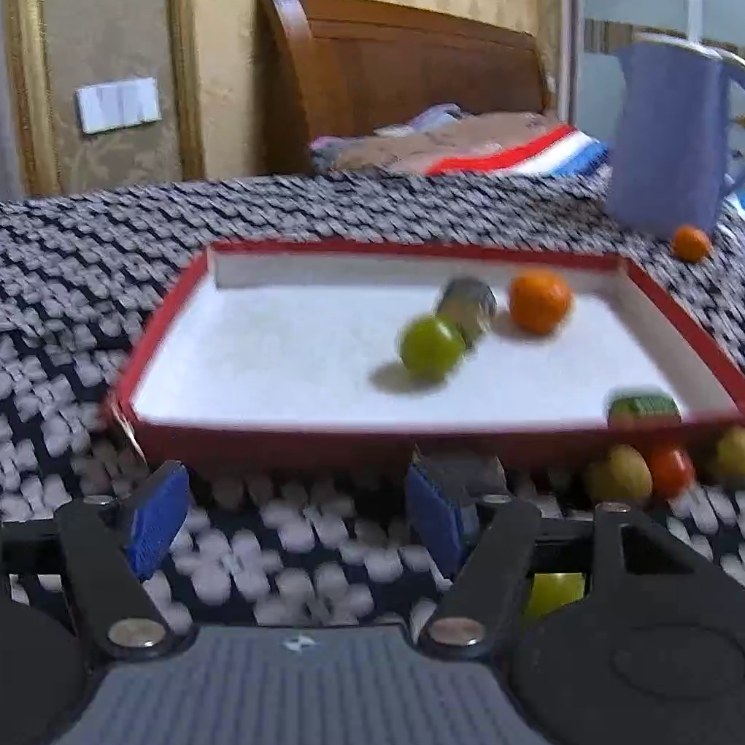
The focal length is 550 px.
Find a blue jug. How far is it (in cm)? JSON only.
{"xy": [670, 153], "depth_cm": 48.3}
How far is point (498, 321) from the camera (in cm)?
34.2
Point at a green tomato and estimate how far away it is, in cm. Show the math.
Location: (431, 344)
Opposite edges: (407, 325), (451, 369)
Span in the image = √((451 - 407)² + (369 - 325)²) = 62 px
Physical span ≈ 3.3 cm
Depth = focal length · physical span / span in the image = 550 · 3.3 / 62 = 29.3 cm
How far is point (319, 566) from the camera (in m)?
0.191
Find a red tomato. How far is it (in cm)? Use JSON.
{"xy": [670, 466], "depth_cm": 20.1}
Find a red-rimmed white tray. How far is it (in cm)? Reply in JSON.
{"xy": [265, 360], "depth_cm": 31.2}
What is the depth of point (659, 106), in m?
0.474
